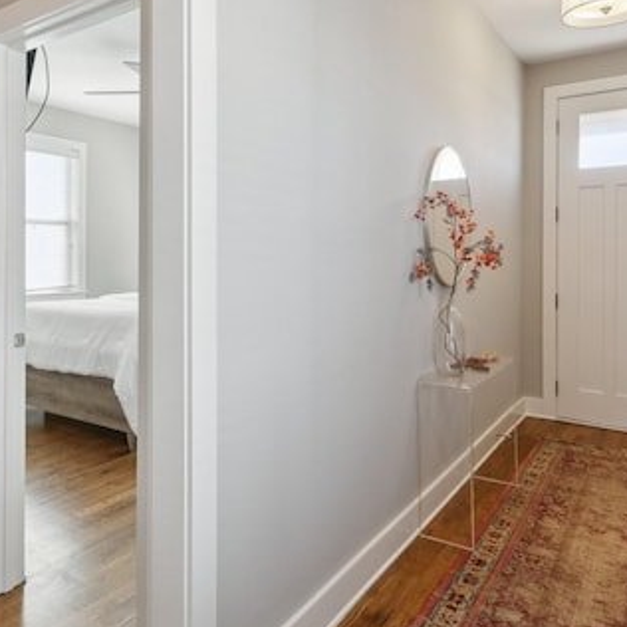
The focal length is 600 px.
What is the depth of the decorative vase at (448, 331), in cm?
292.6
